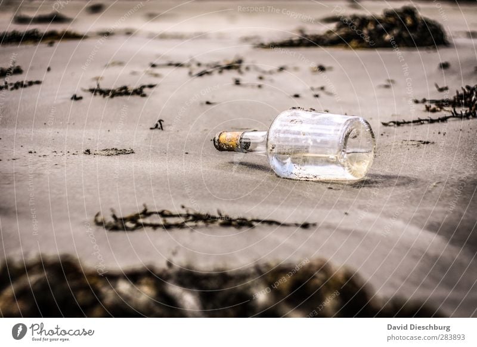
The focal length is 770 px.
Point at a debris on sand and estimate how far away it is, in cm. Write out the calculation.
Location: (183, 221)
Endpoints: (94, 219), (314, 225)
Span in pixels = √((314 - 94)² + (225 - 219)²) = 220 px
Real span ≈ 31.3 cm
Distance from the camera = focal length · real span / span in pixels = 770 · 31.3 / 220 = 109.5 cm
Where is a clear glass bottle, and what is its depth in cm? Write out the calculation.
Location: (309, 145)
Endpoints: (213, 139), (373, 149)
Span in pixels = √((373 - 213)² + (149 - 139)²) = 160 px
Real span ≈ 23.6 cm
Distance from the camera = focal length · real span / span in pixels = 770 · 23.6 / 160 = 113.6 cm
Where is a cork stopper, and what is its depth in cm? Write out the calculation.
Location: (228, 141)
Endpoints: (213, 143), (239, 139)
Span in pixels = √((239 - 213)² + (143 - 139)²) = 26 px
Real span ≈ 4.3 cm
Distance from the camera = focal length · real span / span in pixels = 770 · 4.3 / 26 = 127.3 cm
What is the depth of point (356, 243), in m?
1.064
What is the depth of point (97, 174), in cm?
119.9
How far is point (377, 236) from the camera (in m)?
1.076
